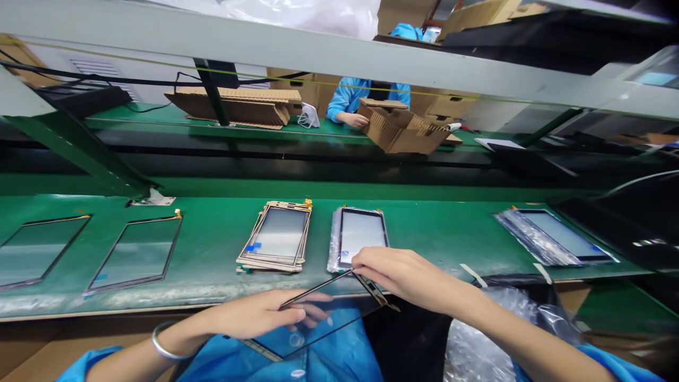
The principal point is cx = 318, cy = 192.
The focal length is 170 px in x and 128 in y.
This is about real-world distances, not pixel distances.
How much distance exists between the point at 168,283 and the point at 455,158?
163.8 cm

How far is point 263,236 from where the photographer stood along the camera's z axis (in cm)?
40.4

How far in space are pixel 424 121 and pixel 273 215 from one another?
3.703 feet

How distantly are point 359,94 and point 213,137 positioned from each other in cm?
104.1

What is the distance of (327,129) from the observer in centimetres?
110.4

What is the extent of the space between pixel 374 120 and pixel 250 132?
2.388 feet

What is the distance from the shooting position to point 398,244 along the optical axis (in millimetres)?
479

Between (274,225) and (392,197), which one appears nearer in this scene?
(274,225)

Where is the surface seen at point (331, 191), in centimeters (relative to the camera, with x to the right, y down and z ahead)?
(5.0, -0.4, 63.5)

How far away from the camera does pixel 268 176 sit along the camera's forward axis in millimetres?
1330

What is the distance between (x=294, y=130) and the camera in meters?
1.014

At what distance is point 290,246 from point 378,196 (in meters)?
0.453

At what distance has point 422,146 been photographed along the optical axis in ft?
2.974

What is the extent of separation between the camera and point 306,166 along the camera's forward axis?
1277 mm

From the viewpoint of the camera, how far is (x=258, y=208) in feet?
1.676

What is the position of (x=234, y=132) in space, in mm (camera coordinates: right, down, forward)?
(-481, -460, 974)

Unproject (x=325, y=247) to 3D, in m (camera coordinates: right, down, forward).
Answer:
(0.019, 0.191, 0.441)

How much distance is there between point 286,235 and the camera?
1.344 ft

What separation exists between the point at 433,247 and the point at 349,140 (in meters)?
0.949

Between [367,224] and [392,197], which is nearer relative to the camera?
[367,224]
